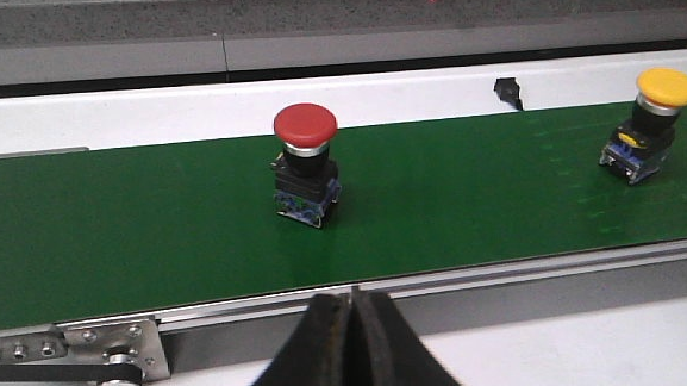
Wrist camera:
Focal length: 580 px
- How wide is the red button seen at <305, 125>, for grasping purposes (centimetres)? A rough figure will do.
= 4
